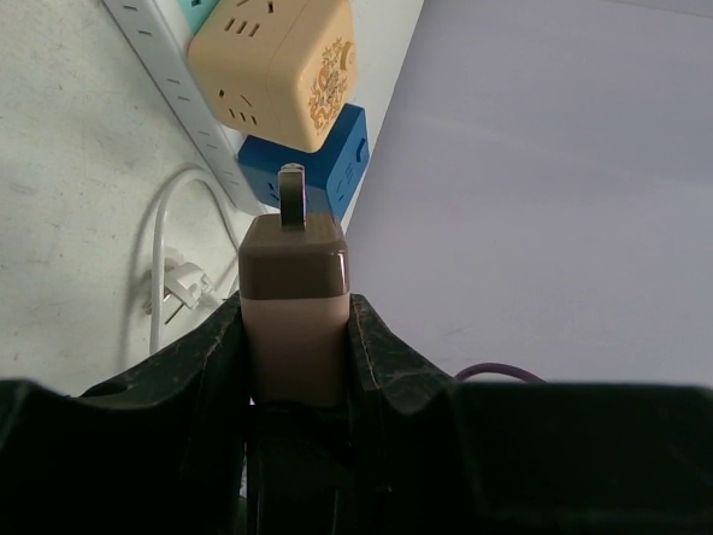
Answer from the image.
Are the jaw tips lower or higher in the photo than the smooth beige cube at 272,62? Lower.
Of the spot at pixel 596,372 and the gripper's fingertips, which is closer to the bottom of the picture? The spot at pixel 596,372.
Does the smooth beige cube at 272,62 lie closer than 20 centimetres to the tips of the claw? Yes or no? Yes.
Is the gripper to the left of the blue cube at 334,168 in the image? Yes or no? Yes.
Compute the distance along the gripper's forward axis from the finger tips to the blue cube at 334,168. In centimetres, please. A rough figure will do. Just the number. 12
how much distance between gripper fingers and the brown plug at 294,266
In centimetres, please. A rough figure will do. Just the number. 4
